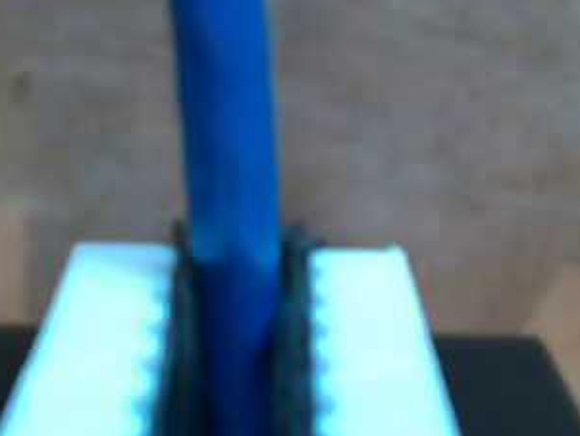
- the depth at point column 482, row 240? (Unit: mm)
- 141mm.
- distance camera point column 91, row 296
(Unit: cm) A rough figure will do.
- 10cm.
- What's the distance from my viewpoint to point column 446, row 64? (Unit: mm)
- 135mm.
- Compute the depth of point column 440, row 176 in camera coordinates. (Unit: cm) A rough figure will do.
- 14cm.
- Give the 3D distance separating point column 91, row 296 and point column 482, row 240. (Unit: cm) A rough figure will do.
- 6cm.
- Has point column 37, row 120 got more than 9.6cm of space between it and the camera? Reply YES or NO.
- YES.
